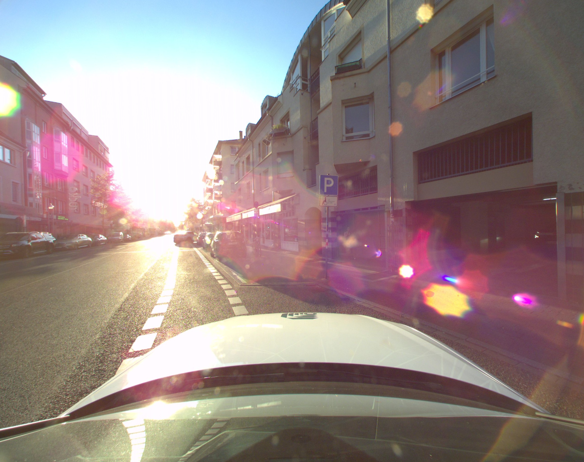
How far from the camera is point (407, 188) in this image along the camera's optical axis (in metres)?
7.04

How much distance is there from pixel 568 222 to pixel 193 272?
10235mm

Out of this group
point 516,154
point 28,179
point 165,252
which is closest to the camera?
point 516,154

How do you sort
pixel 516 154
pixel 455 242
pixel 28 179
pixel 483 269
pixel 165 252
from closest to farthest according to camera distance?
pixel 516 154, pixel 483 269, pixel 455 242, pixel 165 252, pixel 28 179

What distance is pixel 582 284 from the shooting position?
4.00 meters

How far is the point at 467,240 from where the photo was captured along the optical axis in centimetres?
956

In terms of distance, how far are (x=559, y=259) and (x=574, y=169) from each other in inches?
65.9

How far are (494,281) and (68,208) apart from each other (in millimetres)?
43173

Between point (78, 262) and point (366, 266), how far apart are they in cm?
1430

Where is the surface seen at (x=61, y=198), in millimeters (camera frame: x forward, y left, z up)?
(28134, 30155, 3930)

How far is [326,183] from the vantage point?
21.6 feet

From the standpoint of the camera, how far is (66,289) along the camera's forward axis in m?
5.99

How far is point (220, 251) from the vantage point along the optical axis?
11.8 meters

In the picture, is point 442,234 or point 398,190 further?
point 442,234

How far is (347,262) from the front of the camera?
372 inches

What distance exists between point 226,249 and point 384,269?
26.5ft

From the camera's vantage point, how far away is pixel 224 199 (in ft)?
121

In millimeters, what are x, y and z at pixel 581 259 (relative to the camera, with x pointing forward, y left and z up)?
(4006, -5235, -548)

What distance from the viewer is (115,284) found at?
6516 mm

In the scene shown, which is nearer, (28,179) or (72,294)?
(72,294)

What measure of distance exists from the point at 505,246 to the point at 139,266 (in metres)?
17.9

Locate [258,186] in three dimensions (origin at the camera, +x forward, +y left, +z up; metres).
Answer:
(20.29, 3.53, 3.91)

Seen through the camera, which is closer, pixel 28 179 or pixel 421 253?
pixel 421 253
